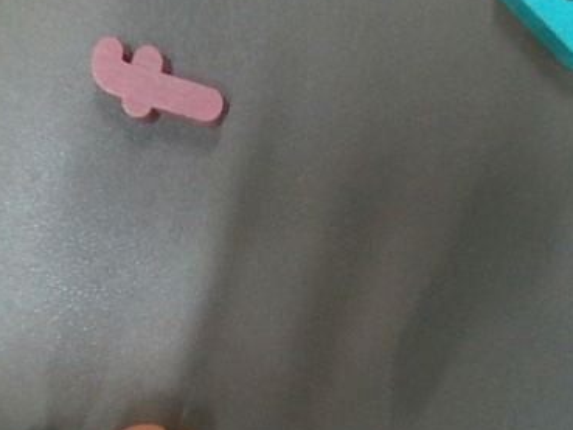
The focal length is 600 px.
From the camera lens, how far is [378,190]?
0.513 ft

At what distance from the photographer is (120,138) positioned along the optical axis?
14.8 centimetres

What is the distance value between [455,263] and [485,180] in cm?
2.2

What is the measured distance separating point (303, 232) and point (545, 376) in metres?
0.076

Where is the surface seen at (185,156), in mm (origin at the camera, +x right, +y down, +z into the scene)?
(-26, -15, 150)

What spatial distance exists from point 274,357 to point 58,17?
101 millimetres

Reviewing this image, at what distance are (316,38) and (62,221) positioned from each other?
78 millimetres

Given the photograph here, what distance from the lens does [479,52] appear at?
15.8 cm

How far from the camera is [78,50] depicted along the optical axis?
14.6 cm

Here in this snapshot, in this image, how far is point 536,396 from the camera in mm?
163

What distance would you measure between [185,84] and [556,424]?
132 mm

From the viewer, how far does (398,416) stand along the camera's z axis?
0.159 metres

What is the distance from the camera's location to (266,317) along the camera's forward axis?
0.154 meters

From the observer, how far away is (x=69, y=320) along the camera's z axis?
0.486ft

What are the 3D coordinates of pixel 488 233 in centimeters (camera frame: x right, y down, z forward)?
(5.2, 0.5, 16.0)

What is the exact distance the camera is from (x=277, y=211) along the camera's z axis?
0.153 meters

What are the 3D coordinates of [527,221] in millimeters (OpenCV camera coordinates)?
(62, 2, 161)

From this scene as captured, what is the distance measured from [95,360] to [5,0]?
3.64 inches

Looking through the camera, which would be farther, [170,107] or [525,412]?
[525,412]
